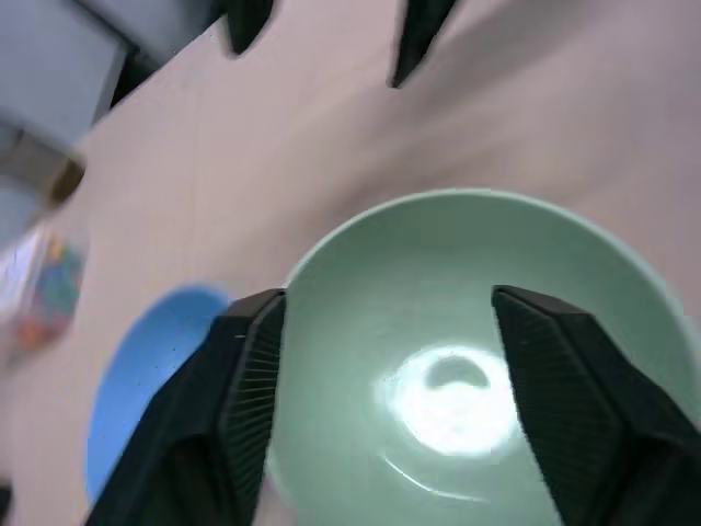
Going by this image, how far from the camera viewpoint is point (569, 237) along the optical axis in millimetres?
147

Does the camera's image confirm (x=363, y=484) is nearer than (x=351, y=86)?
Yes

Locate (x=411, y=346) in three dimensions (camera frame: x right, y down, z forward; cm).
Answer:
(2.8, 3.8, 20.6)

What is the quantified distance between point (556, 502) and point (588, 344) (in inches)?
1.13

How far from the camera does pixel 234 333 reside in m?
0.074

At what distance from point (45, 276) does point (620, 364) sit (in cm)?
57.5

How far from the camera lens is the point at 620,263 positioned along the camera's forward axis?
0.134m

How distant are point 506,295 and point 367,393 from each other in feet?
0.409

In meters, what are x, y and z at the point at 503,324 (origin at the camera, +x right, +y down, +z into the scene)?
(0.034, 0.013, 0.096)

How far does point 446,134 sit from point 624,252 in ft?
0.584

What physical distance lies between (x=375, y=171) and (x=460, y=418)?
0.185m

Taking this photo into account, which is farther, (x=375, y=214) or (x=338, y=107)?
(x=338, y=107)

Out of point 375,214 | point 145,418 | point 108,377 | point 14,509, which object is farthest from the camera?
point 14,509

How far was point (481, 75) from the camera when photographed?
29.2 cm

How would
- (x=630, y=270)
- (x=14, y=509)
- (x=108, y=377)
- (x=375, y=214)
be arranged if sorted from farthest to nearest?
(x=14, y=509), (x=108, y=377), (x=375, y=214), (x=630, y=270)

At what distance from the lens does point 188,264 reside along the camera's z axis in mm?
405

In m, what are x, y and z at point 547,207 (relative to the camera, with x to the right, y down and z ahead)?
(0.067, -0.020, 0.149)

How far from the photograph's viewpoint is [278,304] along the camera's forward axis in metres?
0.090

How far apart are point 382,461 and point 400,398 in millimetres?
29

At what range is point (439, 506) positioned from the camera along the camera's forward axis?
17.2cm

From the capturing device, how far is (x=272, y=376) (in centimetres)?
8.3

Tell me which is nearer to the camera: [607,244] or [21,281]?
[607,244]

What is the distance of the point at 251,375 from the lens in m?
0.070
